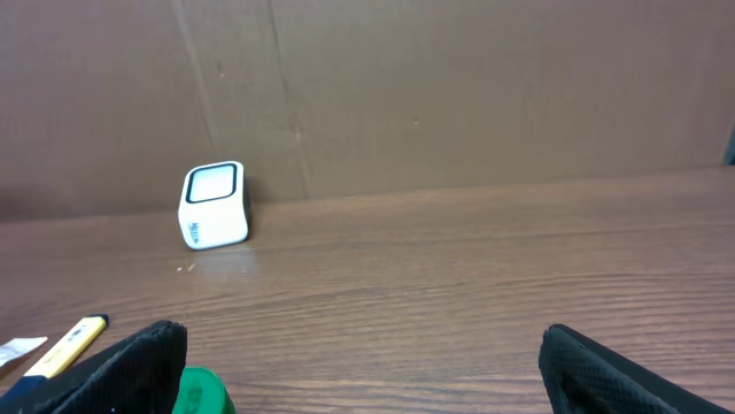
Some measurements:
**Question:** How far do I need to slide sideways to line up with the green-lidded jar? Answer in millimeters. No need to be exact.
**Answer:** 90 left

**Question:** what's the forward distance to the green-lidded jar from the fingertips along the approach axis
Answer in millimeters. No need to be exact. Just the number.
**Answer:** 70

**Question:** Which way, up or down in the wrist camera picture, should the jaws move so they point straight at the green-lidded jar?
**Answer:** down

